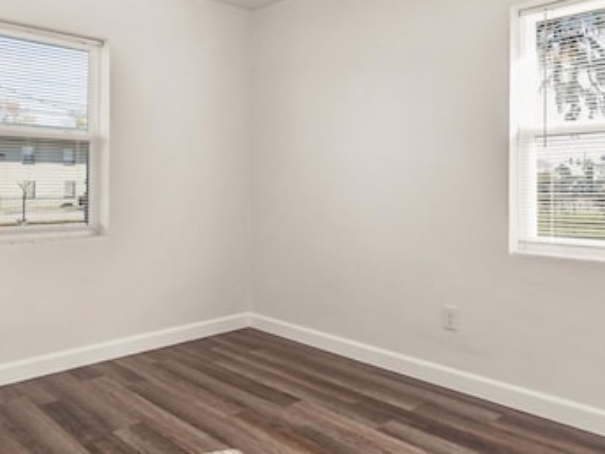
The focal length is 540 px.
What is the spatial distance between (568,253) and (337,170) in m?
1.53

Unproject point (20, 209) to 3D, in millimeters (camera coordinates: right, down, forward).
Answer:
(-1724, -111, 3157)

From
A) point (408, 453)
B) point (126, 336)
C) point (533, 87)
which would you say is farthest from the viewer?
point (126, 336)

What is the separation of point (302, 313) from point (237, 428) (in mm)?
1479

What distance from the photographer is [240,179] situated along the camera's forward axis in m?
4.33

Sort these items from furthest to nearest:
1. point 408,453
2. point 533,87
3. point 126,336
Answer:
point 126,336
point 533,87
point 408,453

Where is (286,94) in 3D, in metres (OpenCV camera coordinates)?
(-0.13, -1.02, 4.06)

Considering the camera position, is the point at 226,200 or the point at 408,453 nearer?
the point at 408,453

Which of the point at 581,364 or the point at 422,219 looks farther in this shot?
the point at 422,219

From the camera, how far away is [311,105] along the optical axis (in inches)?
153

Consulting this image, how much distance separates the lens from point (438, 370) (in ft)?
10.8

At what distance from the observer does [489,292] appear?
3.08 meters

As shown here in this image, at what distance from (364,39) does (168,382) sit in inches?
98.1

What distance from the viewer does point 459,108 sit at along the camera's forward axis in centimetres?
312

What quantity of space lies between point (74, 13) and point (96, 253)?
60.8 inches

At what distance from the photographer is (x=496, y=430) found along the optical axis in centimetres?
274

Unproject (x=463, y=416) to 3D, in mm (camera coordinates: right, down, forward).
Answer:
(803, 947, 2891)

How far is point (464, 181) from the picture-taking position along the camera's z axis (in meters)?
3.13

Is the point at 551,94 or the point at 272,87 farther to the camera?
the point at 272,87

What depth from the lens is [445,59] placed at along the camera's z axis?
3.15 meters

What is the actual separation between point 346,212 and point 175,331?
1.51 m

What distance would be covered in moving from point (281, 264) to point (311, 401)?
138 cm

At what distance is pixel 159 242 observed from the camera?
12.5 ft
